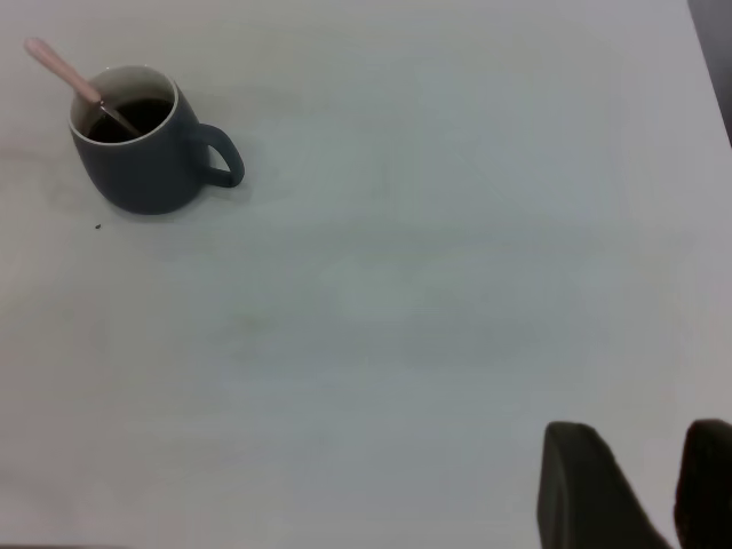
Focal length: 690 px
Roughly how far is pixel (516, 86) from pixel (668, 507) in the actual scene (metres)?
approx. 0.373 metres
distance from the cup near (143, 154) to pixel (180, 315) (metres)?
approx. 0.121 metres
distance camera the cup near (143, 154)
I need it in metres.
approx. 0.512 metres
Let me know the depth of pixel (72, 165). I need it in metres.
approx. 0.590 metres
